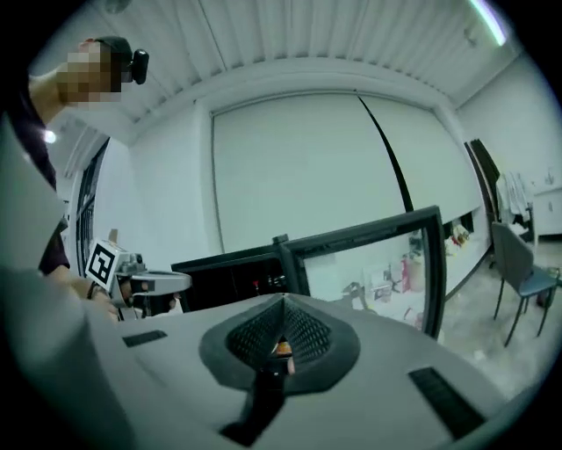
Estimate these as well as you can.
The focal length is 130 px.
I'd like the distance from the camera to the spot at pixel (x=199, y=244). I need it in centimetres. Roughly 83.6 centimetres.
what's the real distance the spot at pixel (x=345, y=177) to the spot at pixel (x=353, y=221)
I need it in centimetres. Roughly 39.2 centimetres in a straight line.
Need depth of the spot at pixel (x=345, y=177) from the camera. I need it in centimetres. The spot at pixel (x=345, y=177) sits about 104.3 centimetres away.
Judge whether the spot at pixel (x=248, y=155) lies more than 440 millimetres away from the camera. Yes
